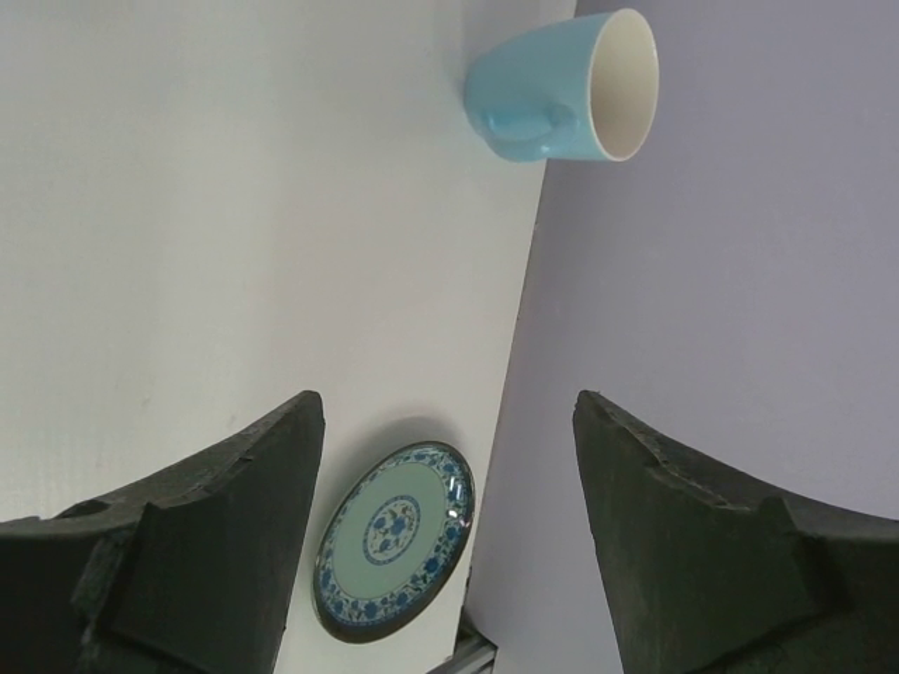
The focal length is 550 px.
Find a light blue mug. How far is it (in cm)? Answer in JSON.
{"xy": [569, 90], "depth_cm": 29.8}
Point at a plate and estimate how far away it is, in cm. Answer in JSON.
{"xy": [395, 541], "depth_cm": 40.8}
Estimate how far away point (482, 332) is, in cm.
43.7
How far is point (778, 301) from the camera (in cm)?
38.6
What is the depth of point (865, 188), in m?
0.353
